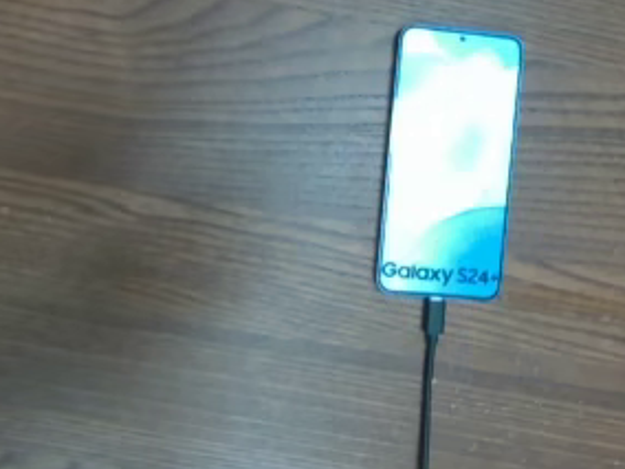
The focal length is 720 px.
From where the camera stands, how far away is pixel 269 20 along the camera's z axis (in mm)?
410

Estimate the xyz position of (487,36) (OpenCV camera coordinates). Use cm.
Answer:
(10.2, -11.7, 42.1)

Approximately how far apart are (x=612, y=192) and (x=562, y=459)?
6.58 inches

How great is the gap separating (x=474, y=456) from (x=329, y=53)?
0.259m

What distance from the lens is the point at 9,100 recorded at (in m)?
0.392

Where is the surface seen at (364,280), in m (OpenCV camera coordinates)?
(0.030, 0.027, 0.433)

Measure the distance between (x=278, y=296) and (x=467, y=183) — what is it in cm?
13.0

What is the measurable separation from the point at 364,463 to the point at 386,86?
22.6cm

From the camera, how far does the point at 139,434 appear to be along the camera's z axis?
0.422 metres

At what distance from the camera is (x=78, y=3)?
392 millimetres

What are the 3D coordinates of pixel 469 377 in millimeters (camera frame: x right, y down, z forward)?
(94, 86, 448)

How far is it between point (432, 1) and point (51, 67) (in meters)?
0.226

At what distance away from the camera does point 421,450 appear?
447 mm

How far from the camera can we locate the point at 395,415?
0.444 metres

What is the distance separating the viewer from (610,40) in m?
0.442

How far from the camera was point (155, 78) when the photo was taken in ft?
1.321

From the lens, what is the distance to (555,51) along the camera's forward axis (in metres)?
0.437

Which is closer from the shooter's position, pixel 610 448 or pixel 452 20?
pixel 452 20

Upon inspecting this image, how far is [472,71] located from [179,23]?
173mm

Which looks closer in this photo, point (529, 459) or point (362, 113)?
point (362, 113)
